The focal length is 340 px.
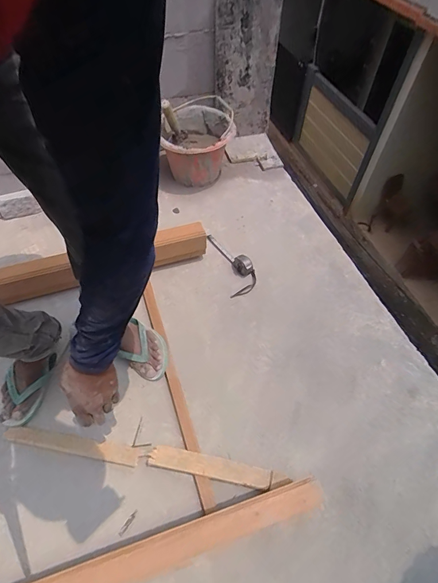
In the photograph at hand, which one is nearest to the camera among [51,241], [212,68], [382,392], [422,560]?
[422,560]

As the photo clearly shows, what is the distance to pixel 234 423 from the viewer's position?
83.3 centimetres

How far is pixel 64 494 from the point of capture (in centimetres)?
71.2

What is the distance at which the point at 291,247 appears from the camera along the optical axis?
1.200m

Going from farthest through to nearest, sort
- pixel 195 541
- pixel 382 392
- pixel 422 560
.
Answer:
pixel 382 392, pixel 422 560, pixel 195 541

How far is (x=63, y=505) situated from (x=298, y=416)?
1.853 ft

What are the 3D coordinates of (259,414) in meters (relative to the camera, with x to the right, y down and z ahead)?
(0.102, 0.309, 0.834)

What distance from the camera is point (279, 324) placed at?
3.255 feet

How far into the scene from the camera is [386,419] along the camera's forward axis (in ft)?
2.648

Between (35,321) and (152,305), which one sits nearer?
(35,321)

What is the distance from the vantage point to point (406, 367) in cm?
88.6

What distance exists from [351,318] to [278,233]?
0.412m

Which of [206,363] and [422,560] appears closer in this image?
[422,560]

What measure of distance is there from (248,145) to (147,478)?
1.319m

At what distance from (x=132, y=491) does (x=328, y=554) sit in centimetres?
41.8

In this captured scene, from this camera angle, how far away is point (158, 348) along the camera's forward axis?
0.875 meters

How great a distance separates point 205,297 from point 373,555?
0.721 meters

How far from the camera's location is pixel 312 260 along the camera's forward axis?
115.7 cm

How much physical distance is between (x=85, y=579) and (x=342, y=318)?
2.798 feet

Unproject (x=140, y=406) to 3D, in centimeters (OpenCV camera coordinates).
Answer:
(-19.3, 28.6, 82.0)

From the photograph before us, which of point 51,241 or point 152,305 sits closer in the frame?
point 152,305

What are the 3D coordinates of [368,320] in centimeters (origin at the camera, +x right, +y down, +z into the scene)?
(43.7, 8.7, 99.4)

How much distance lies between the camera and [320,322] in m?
1.031
